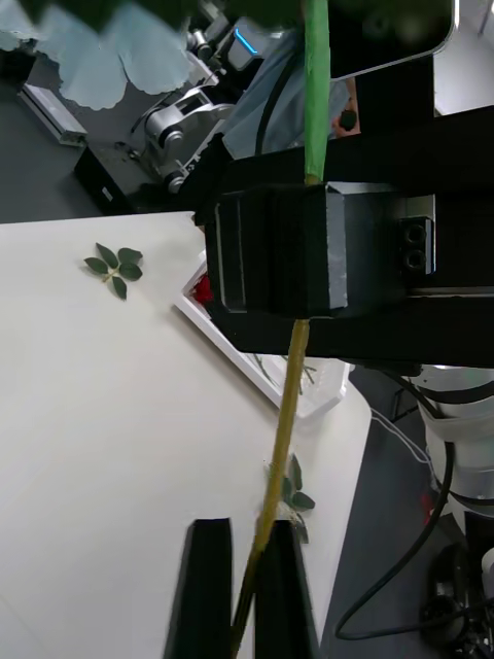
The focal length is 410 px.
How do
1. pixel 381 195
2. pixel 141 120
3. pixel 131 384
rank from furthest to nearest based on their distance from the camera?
1. pixel 141 120
2. pixel 131 384
3. pixel 381 195

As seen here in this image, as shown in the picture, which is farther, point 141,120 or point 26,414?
point 141,120

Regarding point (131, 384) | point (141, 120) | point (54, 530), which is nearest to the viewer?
point (54, 530)

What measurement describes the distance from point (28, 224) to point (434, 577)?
245.0 cm

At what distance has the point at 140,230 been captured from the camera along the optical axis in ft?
2.784

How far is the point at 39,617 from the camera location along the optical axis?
342mm

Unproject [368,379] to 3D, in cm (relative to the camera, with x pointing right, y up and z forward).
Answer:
(96.3, -38.5, 312.9)

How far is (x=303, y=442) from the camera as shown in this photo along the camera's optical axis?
769 millimetres

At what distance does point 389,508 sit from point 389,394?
1147 millimetres

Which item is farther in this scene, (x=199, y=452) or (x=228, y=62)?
(x=228, y=62)

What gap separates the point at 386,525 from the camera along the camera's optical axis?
2.107 meters

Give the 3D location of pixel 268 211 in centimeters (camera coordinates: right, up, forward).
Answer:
(0.4, 2.1, 7.2)

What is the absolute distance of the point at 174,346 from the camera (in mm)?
691

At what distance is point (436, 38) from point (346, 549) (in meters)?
2.018

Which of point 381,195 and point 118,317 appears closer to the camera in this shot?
point 381,195

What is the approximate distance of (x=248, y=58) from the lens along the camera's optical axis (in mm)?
1920

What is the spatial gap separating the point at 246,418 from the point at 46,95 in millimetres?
2604

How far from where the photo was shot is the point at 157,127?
195.0cm

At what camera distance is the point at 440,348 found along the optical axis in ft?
0.362

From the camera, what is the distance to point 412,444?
295.2 centimetres

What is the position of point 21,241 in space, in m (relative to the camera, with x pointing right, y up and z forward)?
(-0.333, 0.132, 0.597)

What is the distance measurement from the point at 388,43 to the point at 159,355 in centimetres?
57.2

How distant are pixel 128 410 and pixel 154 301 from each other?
0.817 ft
